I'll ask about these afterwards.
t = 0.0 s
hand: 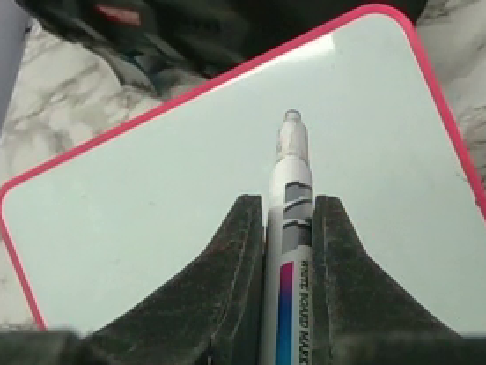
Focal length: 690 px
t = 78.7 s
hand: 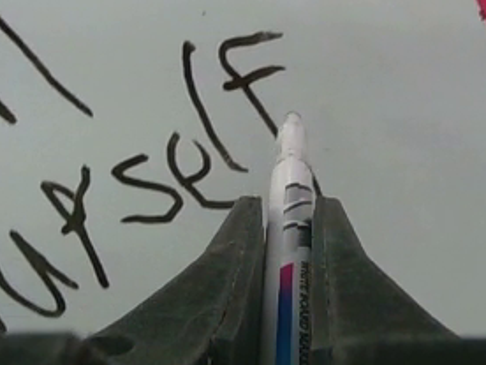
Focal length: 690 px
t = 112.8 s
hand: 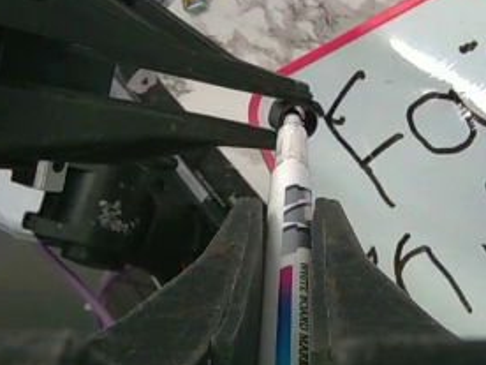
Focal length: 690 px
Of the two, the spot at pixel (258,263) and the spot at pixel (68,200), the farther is the spot at pixel (68,200).
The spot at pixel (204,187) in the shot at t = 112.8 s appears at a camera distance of 64.0 centimetres.
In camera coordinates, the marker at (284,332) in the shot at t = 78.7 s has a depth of 11.3 centimetres.
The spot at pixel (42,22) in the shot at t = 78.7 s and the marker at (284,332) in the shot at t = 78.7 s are 14.1 centimetres apart.
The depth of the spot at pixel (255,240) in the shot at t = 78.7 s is 12.0 centimetres.
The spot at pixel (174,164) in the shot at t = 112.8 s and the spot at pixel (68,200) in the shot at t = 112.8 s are 16.3 centimetres apart.
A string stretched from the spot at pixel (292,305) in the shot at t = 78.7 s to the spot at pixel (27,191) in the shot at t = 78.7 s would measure 14.5 centimetres.
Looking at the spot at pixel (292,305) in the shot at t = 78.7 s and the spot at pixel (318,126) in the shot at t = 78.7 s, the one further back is the spot at pixel (318,126) in the shot at t = 78.7 s.
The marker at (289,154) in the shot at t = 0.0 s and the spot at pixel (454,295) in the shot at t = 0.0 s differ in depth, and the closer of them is the marker at (289,154) in the shot at t = 0.0 s.
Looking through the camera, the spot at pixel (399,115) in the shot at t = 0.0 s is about 38.3 centimetres away.
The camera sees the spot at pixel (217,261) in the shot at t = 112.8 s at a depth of 10.7 centimetres.
